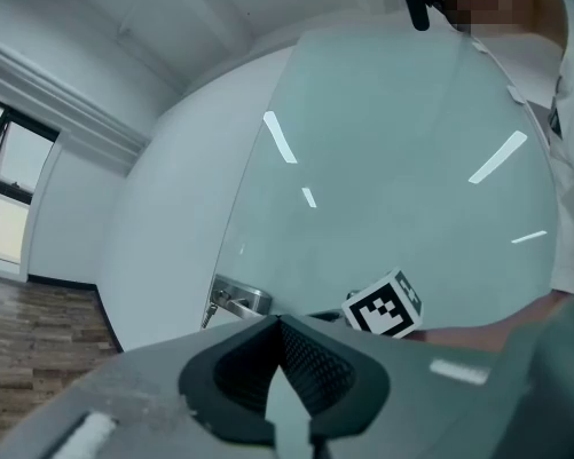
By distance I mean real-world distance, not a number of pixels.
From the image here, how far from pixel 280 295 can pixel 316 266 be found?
0.353 feet

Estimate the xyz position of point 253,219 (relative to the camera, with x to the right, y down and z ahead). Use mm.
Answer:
(-90, -28, 461)

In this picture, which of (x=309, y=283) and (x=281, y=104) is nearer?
(x=309, y=283)

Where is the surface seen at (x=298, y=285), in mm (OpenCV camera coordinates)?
(26, 123, 370)

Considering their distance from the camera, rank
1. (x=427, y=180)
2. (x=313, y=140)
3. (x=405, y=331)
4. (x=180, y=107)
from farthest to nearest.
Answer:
1. (x=180, y=107)
2. (x=313, y=140)
3. (x=427, y=180)
4. (x=405, y=331)

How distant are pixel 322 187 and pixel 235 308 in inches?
13.82

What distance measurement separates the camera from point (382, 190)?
0.350 m

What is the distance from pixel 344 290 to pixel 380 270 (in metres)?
0.082

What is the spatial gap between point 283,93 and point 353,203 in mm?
520

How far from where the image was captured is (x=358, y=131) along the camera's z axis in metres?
0.404

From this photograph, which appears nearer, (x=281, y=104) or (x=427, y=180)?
(x=427, y=180)

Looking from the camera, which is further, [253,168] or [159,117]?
[159,117]

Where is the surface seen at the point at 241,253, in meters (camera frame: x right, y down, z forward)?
(-0.122, 0.065, 0.448)

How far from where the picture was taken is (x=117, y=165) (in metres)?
1.495

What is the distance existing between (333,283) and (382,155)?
31.4cm

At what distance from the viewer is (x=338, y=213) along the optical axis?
0.376 m

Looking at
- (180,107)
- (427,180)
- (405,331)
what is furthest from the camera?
(180,107)

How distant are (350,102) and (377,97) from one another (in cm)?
8.3

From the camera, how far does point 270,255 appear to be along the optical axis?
0.413 meters

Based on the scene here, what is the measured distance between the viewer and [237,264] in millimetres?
444

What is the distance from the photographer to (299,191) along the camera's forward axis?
42.6cm

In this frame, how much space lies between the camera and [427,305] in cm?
26.5

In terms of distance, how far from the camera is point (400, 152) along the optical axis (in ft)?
1.152
